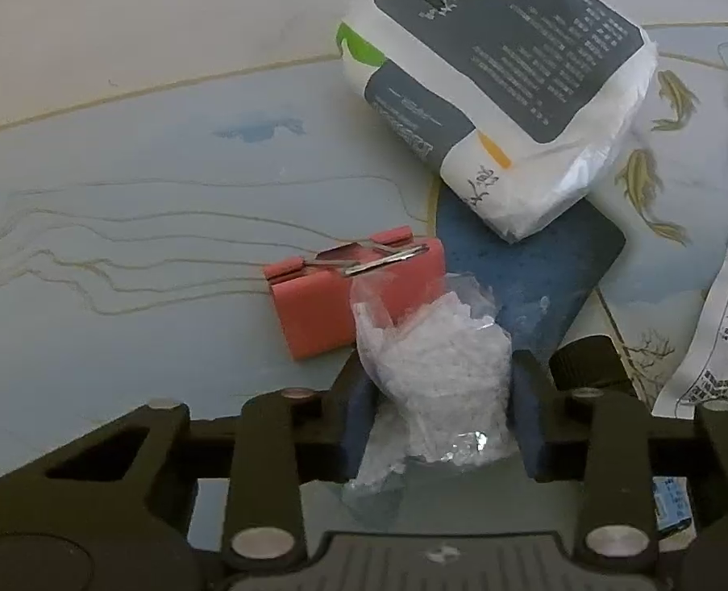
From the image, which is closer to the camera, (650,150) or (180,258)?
(180,258)

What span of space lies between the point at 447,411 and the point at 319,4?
9.67 inches

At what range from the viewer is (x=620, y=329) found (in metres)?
0.19

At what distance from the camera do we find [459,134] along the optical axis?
0.679 ft

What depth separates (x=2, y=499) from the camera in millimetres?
67

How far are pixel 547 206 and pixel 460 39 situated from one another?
72 mm

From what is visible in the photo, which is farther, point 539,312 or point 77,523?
point 539,312

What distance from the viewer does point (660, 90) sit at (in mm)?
258

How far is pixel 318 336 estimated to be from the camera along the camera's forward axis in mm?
177

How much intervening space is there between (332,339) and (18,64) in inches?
9.73

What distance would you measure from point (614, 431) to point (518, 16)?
0.545 ft

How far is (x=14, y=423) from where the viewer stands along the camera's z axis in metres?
0.17

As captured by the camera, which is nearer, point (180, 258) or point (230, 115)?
point (180, 258)

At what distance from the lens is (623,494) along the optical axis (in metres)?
0.07

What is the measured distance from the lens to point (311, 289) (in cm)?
16.9

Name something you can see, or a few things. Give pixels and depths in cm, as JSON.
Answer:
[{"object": "flat coral-pink binder clip", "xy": [351, 297], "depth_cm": 15.6}, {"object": "dark blue card", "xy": [529, 272], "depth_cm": 20.2}, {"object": "plump grey-and-white soft pack", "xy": [497, 95], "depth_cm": 20.8}]

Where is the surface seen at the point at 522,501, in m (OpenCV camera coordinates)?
(0.043, 0.059, 0.161)

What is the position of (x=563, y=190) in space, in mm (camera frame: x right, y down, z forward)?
(68, -35, 196)
